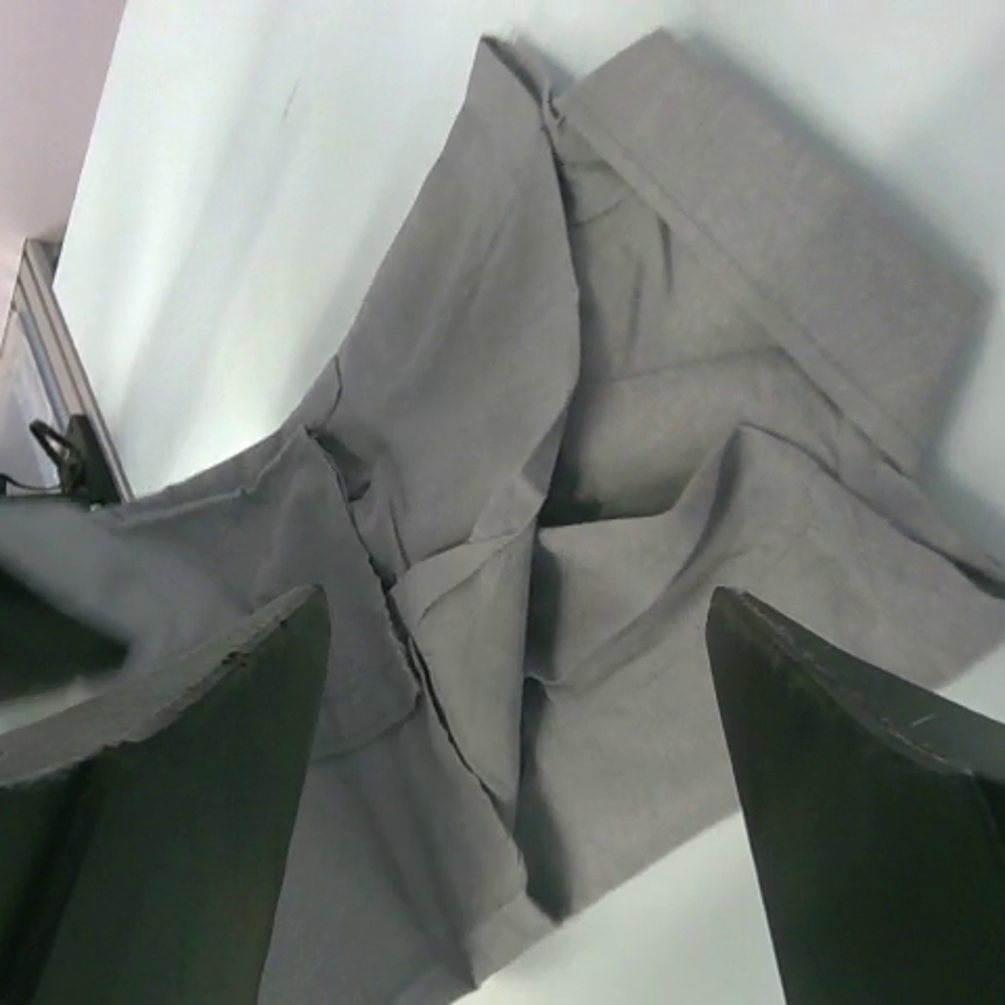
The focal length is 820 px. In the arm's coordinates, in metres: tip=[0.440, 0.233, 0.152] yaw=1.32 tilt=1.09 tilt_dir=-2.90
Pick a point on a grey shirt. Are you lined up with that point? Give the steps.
Grey shirt: at (683, 419)
Where the gripper would land if lowered straight down: (790, 552)
Offset right in the picture ≈ -0.036 m
Offset up in the picture ≈ 0.042 m
Picture right, in the arm's axes = (cos(yaw), sin(yaw)) = (cos(1.32), sin(1.32)) = (0.248, 0.969)
Picture up, in the arm's axes = (-sin(yaw), cos(yaw)) = (-0.969, 0.248)
Move = offset right · picture right + offset up · picture up = -0.036 · (0.248, 0.969) + 0.042 · (-0.969, 0.248) = (-0.050, -0.024) m
New position = tip + move = (0.440, 0.233) + (-0.050, -0.024) = (0.390, 0.209) m
Distance to move = √((-0.050)² + (-0.024)²) = 0.055 m
Lined up (within 0.02 m)? 0.055 ≥ 0.02, so no
